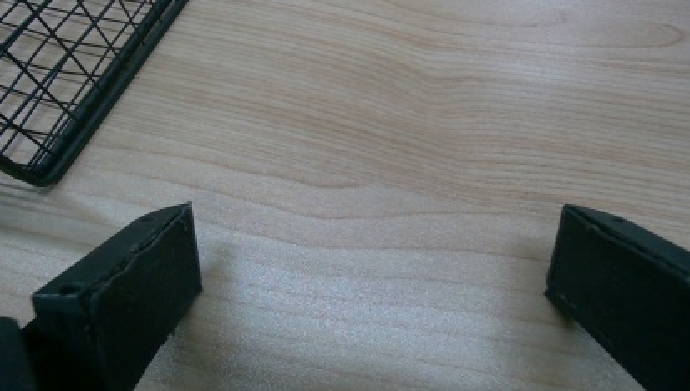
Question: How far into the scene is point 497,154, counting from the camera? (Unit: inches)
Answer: 4.5 inches

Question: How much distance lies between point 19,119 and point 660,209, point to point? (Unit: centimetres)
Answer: 20.2 centimetres

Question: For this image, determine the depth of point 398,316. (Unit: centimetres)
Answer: 9.2 centimetres

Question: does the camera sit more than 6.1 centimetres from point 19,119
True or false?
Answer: true

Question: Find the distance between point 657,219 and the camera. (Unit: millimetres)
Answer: 104 millimetres

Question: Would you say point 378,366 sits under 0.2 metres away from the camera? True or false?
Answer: true

